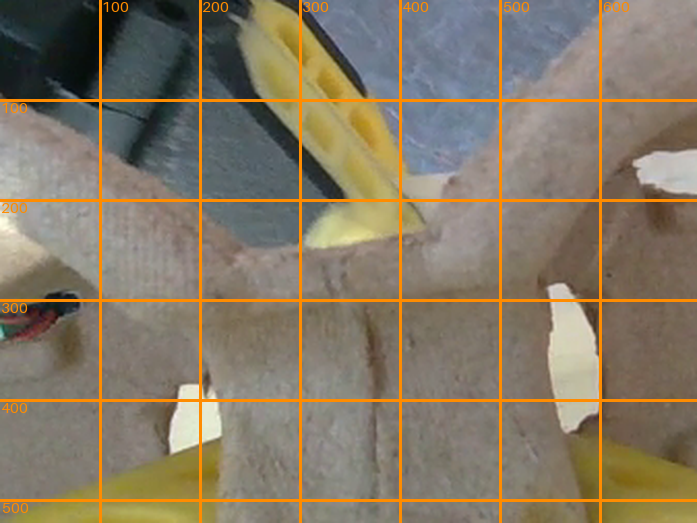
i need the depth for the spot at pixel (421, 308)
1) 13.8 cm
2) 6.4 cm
2
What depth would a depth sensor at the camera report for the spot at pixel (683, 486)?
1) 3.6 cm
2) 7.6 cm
2
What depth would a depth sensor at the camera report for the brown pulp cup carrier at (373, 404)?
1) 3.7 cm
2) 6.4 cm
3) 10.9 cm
2
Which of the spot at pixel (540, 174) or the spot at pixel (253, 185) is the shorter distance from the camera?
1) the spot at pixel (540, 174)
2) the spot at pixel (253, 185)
1
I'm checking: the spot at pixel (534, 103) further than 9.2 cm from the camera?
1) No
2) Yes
1
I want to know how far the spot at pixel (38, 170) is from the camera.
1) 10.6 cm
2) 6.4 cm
2
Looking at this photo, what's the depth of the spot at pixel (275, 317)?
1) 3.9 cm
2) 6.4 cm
2
